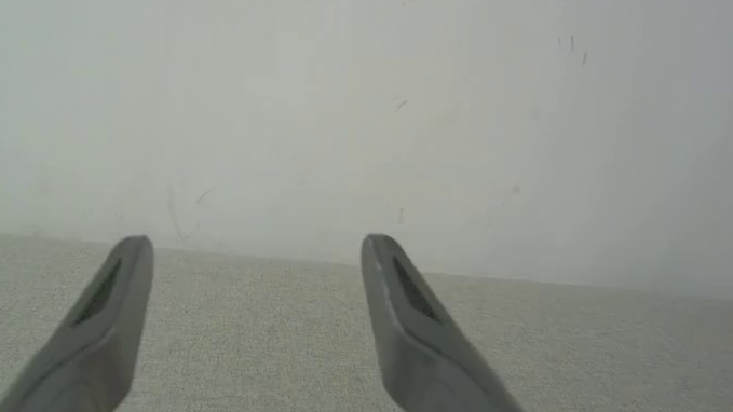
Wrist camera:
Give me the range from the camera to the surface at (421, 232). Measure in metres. 0.640 metres
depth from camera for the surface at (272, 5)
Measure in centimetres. 49.8 centimetres
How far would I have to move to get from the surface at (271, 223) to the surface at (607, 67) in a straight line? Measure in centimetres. 39.2 centimetres
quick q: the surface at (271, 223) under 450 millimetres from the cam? no
